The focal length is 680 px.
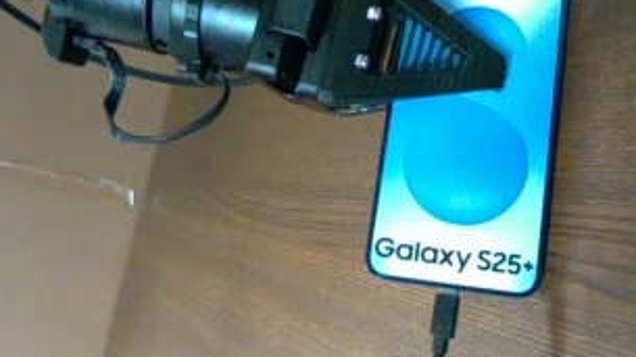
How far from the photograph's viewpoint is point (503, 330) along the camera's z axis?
0.982 feet

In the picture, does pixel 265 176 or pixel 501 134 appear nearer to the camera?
pixel 501 134

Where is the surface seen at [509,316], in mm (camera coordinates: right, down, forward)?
(87, 62, 298)

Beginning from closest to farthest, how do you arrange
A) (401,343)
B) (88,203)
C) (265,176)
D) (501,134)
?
(501,134)
(401,343)
(265,176)
(88,203)

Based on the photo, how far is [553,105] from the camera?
0.286m

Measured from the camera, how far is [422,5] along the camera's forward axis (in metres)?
0.281

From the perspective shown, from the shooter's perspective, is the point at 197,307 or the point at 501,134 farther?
the point at 197,307

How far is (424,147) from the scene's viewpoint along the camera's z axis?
0.302 metres

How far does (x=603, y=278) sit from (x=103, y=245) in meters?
0.783

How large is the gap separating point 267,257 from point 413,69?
29.3cm

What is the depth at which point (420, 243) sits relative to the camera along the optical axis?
0.976 ft

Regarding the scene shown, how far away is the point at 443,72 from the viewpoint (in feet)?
0.926

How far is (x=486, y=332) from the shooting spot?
1.012 feet

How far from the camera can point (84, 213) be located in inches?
36.19

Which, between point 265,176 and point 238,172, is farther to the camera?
point 238,172

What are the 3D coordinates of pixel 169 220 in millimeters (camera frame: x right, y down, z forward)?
(-170, 48, 815)

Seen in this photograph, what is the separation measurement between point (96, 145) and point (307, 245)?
20.46 inches

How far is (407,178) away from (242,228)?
1.062ft

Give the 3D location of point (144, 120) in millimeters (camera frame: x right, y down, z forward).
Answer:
(-229, -79, 937)

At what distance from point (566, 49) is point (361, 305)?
0.636 ft

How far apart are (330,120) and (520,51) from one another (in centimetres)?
23.1

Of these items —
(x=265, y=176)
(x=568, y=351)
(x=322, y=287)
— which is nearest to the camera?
(x=568, y=351)

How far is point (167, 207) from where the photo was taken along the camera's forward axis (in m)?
0.837
